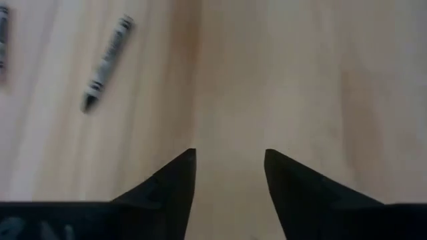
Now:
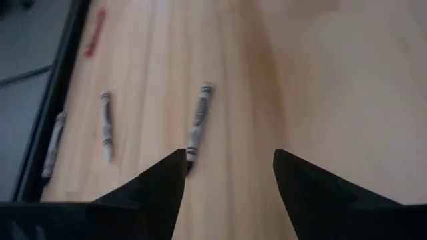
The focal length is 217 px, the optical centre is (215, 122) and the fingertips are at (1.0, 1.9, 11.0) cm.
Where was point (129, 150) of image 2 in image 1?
[25, 77]
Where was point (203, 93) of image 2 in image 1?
[121, 27]
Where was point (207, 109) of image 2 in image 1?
[122, 44]
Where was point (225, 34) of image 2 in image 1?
out of view
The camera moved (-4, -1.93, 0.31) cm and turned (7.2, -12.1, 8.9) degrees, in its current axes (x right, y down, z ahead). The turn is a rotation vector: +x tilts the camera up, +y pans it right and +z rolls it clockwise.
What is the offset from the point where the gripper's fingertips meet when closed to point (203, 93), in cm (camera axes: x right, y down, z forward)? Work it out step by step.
Match in image 1: (121, 27)
Lens distortion: small
With the camera's turn undone = (121, 27) rotated by (-7.2, 12.1, -8.9) degrees = (164, 74)
Parallax in x = 164 - 203 = -39 px
Pixels from centre = 164 - 215 = -51 px
Depth = (focal length * move right - pixels from centre * move ahead) / parallax = (217 * (-4) - (-51) * 0.31) / (-39) = (-868 - (-15.81)) / (-39) = -852.19 / (-39) = 21.9 cm
Right of the camera = (x - centre x) * depth / focal length = (203 - 215) * 21.9 / 217 = -1.2 cm
Down from the camera = (y - centre y) * depth / focal length = (93 - 122) * 21.9 / 217 = -2.9 cm
From the fingertips = (right, down, depth) - fingertips = (-1.2, -2.9, 21.9) - (1.0, 1.9, 11.0) = (-2.2, -4.8, 10.9) cm
Would the fingertips close on that exact spot? no
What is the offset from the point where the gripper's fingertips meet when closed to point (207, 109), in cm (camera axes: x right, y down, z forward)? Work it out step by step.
Match in image 1: (122, 44)
Lens distortion: small
With the camera's turn undone = (122, 44) rotated by (-7.2, 12.1, -8.9) degrees = (167, 88)
Parallax in x = 167 - 207 = -40 px
Pixels from centre = 167 - 215 = -48 px
Depth = (focal length * move right - pixels from centre * move ahead) / parallax = (217 * (-4) - (-48) * 0.31) / (-40) = (-868 - (-14.88)) / (-40) = -853.12 / (-40) = 21.3 cm
Right of the camera = (x - centre x) * depth / focal length = (207 - 215) * 21.3 / 217 = -0.8 cm
Down from the camera = (y - centre y) * depth / focal length = (109 - 122) * 21.3 / 217 = -1.3 cm
From the fingertips = (right, down, depth) - fingertips = (-0.8, -1.3, 21.3) - (1.0, 1.9, 11.0) = (-1.8, -3.2, 10.3) cm
Would the fingertips close on that exact spot? no
